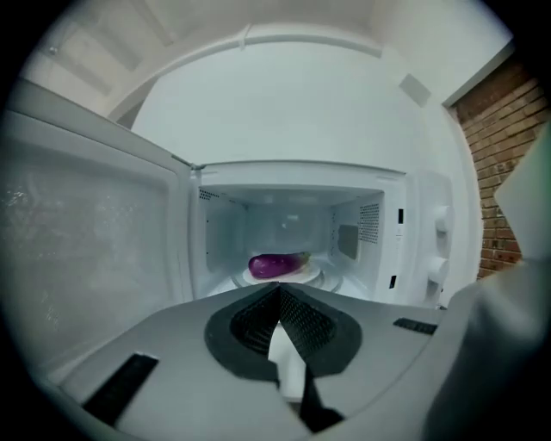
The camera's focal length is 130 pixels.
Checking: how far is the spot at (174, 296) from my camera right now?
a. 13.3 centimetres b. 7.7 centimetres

a

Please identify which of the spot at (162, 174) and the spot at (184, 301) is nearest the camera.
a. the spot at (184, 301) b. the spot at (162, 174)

b

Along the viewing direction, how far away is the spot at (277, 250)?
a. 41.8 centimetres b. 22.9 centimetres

a

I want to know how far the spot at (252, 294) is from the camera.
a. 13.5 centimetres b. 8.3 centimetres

b

